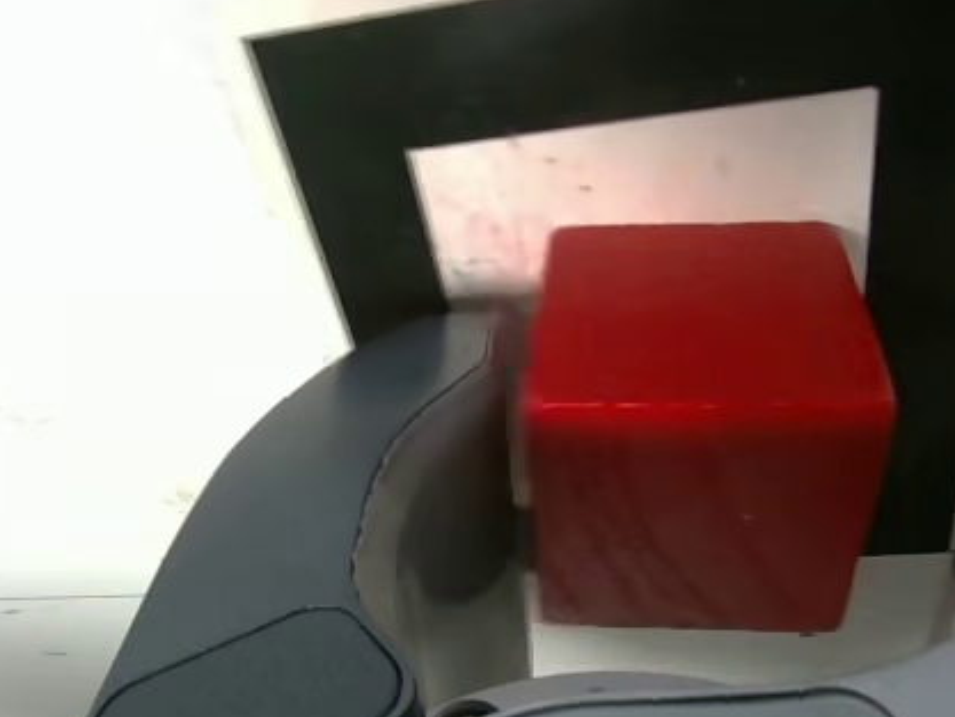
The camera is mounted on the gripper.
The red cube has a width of 1.5 inches.
